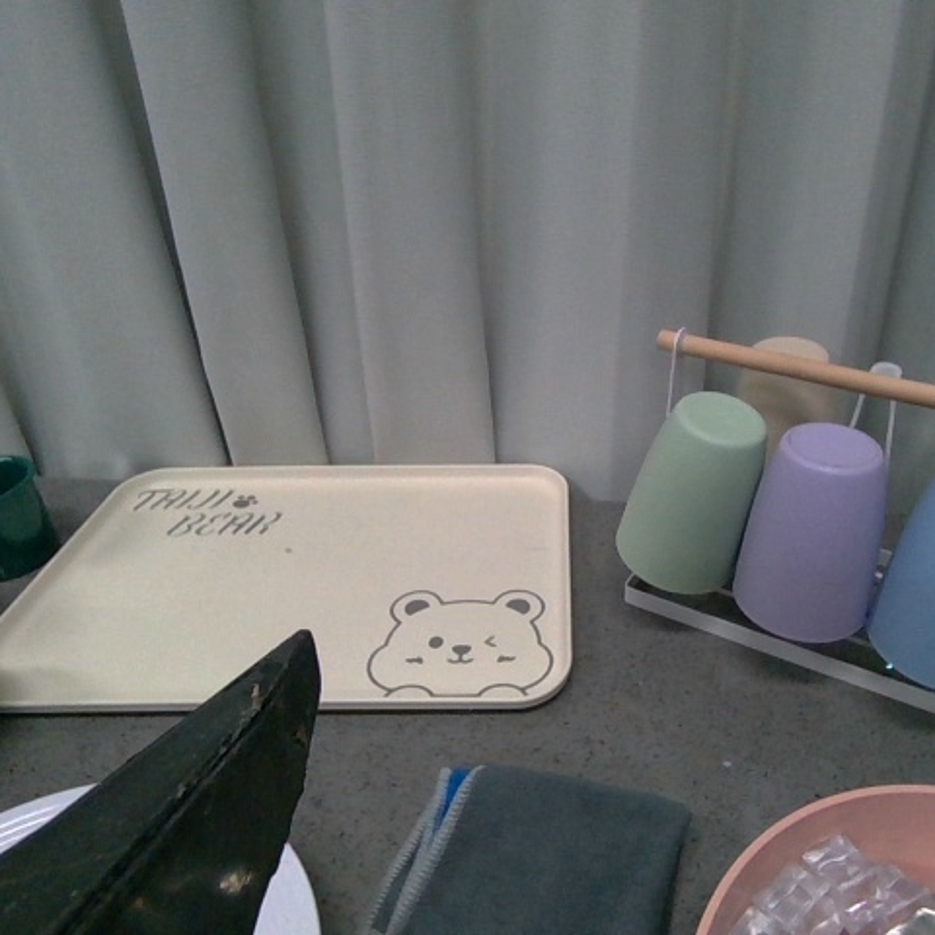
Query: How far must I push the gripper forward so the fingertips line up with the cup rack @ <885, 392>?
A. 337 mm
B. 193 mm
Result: A. 337 mm
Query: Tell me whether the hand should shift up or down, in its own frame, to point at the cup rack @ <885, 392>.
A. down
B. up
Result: A. down
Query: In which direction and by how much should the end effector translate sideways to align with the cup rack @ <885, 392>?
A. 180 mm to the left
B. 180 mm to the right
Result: B. 180 mm to the right
